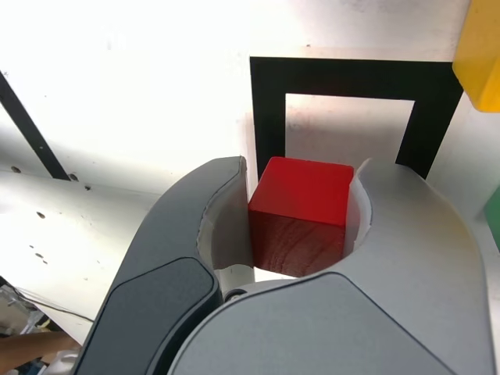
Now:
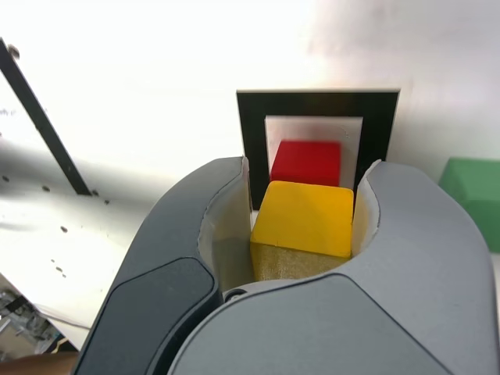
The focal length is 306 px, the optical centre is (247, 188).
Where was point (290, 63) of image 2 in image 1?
[323, 20]
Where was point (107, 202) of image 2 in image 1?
[88, 188]
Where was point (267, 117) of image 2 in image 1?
[287, 91]
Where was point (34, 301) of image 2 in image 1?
[16, 285]
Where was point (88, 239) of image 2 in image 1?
[69, 226]
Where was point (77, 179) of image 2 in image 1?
[52, 160]
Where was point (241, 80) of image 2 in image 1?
[255, 42]
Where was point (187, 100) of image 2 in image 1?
[182, 67]
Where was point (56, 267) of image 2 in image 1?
[36, 253]
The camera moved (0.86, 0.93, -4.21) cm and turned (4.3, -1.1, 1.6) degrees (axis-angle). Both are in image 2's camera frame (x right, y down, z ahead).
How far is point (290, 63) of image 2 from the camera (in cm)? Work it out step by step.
Match in image 1: (323, 20)
Lens distortion: small
Without the rotation = (323, 20) rotated by (-4.3, 1.1, -1.6) degrees = (322, 46)
Disparity in x = 322 - 290 = 32 px
Pixels from centre = 322 - 247 = 75 px
Depth = (focal length × move right - pixels from centre × move ahead) / disparity = (306 × 0.86 - 75 × (-4.21)) / 32 = (263.16 - (-315.75)) / 32 = 578.91 / 32 = 18.1 cm
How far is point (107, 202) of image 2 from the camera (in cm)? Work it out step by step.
Match in image 1: (88, 188)
Lens distortion: small
Without the rotation = (88, 188) rotated by (-4.3, 1.1, -1.6) degrees = (95, 215)
Disparity in y = 215 - 202 = 13 px
Pixels from centre = 215 - 188 = 27 px
Depth = (focal length × move down - pixels from centre × move ahead) / disparity = (306 × 0.93 - 27 × (-4.21)) / 13 = (284.58 - (-113.67)) / 13 = 398.25 / 13 = 30.6 cm
